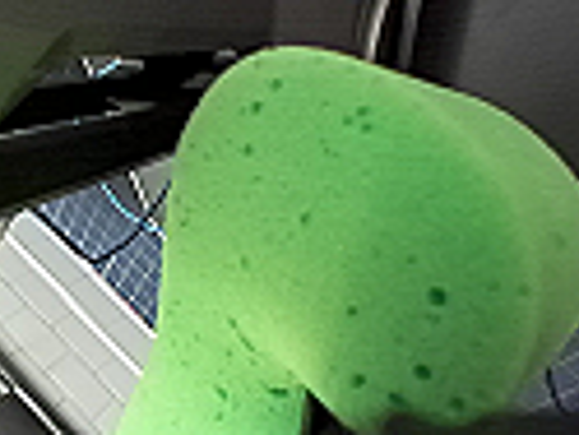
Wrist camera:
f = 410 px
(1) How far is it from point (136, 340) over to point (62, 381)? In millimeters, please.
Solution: Estimated: 200 mm.
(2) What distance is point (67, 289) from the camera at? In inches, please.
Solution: Approximately 41.4 in.
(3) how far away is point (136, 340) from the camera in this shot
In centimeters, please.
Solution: Maybe 106.7 cm.
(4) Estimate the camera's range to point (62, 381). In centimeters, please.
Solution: The camera is 91.7 cm from point (62, 381).
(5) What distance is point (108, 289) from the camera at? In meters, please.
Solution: About 1.114 m.
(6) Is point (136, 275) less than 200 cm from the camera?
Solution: Yes
